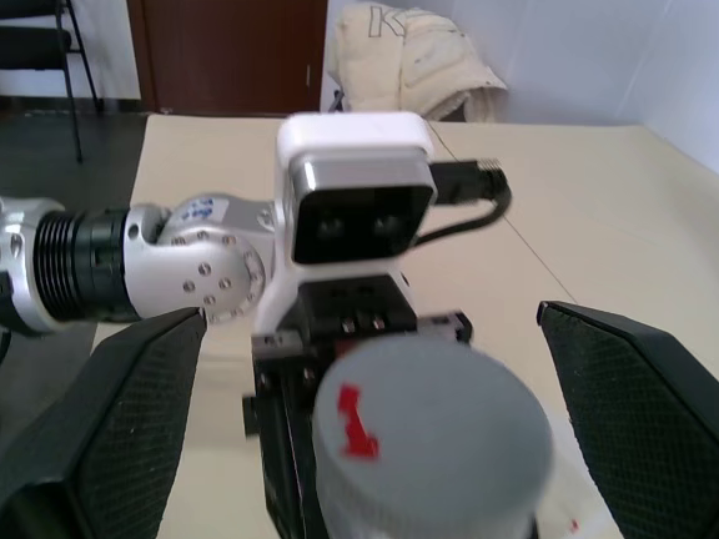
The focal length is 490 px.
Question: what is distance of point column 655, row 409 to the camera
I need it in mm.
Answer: Roughly 70 mm.

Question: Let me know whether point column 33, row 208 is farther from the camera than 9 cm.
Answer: Yes

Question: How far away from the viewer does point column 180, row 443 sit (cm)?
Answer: Roughly 8.6 cm.

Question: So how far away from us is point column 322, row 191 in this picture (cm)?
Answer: 13.2 cm, roughly.

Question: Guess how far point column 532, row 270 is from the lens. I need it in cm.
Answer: Point column 532, row 270 sits about 49.2 cm away.

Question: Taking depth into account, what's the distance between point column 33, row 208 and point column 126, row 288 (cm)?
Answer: About 5.9 cm apart.

